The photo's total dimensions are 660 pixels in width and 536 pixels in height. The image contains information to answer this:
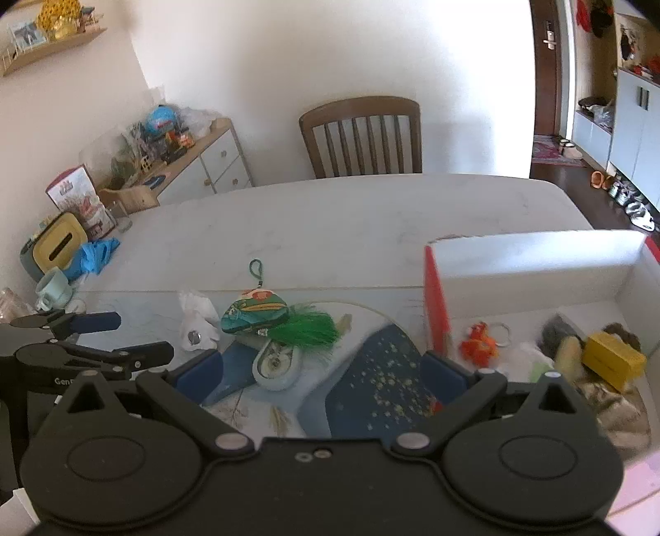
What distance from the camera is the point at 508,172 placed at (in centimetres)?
112.1

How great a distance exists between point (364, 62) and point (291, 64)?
0.276 metres

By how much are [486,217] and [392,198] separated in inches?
6.41

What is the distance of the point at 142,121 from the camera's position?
102.1 centimetres

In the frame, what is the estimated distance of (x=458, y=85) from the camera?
913 millimetres

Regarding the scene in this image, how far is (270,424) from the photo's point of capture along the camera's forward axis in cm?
27.8

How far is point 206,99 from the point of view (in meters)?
1.086

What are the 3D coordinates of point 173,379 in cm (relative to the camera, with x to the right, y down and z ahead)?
(-4.8, 3.1, 8.6)

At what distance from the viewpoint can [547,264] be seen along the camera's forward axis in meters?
0.247

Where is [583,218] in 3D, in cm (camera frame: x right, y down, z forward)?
(44.0, -10.8, 37.3)

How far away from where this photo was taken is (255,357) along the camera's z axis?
13.44 inches

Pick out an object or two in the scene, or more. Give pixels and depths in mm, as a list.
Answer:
- red box (536,264): 249 mm

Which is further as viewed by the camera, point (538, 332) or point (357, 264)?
point (357, 264)

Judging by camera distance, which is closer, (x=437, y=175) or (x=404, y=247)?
(x=404, y=247)

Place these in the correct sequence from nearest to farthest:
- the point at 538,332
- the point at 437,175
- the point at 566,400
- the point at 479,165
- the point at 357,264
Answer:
the point at 566,400
the point at 538,332
the point at 357,264
the point at 437,175
the point at 479,165

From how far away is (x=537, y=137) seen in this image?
214.3 cm

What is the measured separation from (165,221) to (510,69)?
1.288m

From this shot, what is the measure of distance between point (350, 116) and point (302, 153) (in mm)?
301
